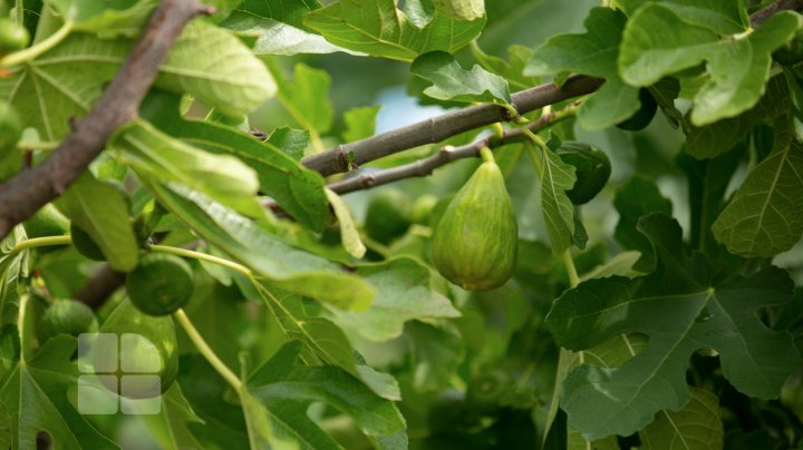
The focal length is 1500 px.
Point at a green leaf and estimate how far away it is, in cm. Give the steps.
Pixel: (669, 334)
Edges: (567, 377), (790, 296)
Apparent span = √((790 - 567)² + (377 - 296)²) = 237 px
Real span ≈ 12.9 cm
Distance = focal length · real span / apparent span = 1500 · 12.9 / 237 = 81.6 cm
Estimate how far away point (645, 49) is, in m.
0.662
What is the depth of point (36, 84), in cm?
67.0
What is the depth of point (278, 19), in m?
0.806
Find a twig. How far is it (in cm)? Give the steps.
Pixel: (444, 127)
Edges: (308, 167), (602, 80)
Apparent span = √((602 - 308)² + (167 - 80)²) = 307 px
Real span ≈ 16.3 cm
Distance = focal length · real span / apparent span = 1500 · 16.3 / 307 = 79.6 cm
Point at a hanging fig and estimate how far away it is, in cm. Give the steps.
Pixel: (477, 232)
Edges: (468, 290), (490, 150)
Apparent span = √((490 - 468)² + (290 - 150)²) = 142 px
Real span ≈ 7.5 cm
Distance = focal length · real span / apparent span = 1500 · 7.5 / 142 = 79.2 cm
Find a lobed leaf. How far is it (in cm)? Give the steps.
Pixel: (264, 248)
Edges: (148, 186), (367, 306)
Apparent span = √((367 - 148)² + (306 - 186)²) = 250 px
Real span ≈ 11.3 cm
Distance = focal length · real span / apparent span = 1500 · 11.3 / 250 = 67.8 cm
